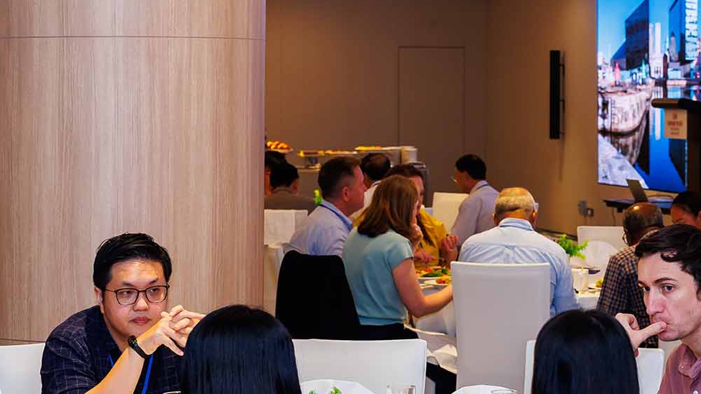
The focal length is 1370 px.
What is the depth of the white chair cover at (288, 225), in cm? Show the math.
Edges: (263, 213), (307, 213)
Real size ≈ 29.7 cm
Size in the image = 307 − 263 = 44 px
Distance = focal length × real size ÷ size in the image = 1370 × 29.7 ÷ 44 = 924.8 cm
